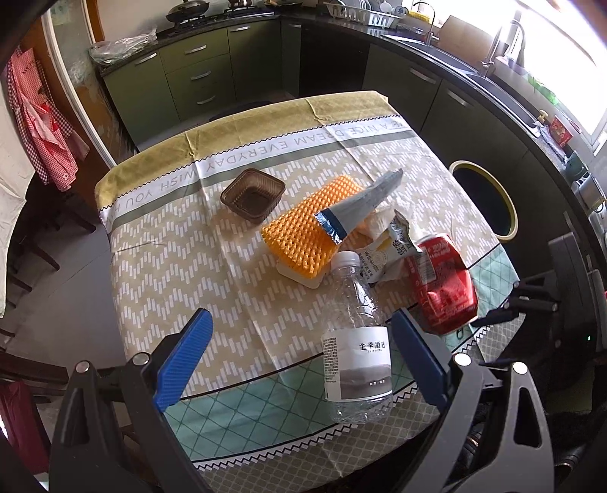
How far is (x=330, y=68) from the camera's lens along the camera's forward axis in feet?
3.45

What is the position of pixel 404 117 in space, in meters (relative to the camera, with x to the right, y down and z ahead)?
(0.465, -0.587, 0.856)

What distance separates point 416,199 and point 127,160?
519 mm

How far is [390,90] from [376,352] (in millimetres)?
1083

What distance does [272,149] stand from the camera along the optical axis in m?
0.37

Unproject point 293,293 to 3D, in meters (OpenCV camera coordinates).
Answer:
(-0.009, 0.051, 0.264)

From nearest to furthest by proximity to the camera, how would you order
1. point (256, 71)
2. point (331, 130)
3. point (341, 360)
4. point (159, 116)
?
point (341, 360) → point (331, 130) → point (159, 116) → point (256, 71)

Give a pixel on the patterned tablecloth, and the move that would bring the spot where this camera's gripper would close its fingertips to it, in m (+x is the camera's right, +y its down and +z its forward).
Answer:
(182, 273), offset (-0.150, -0.003, 0.137)

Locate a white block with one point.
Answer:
[307,282]

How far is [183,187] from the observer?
32.8cm

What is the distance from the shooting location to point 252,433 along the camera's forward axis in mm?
189

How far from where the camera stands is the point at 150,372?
0.06m

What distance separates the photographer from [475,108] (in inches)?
20.97

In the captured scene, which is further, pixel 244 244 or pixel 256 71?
pixel 256 71

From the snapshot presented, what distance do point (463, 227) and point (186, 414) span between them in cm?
47.1

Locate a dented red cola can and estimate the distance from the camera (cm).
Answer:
(442, 283), 21.6 cm

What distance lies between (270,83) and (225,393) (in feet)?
6.61

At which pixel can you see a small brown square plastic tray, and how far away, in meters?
[253,195], 0.322 meters

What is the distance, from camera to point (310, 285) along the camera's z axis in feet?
0.87

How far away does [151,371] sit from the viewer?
0.210 ft

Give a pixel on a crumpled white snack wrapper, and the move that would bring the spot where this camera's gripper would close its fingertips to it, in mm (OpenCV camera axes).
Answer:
(395,243), offset (101, -40, 107)

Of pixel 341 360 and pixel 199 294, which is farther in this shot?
pixel 199 294
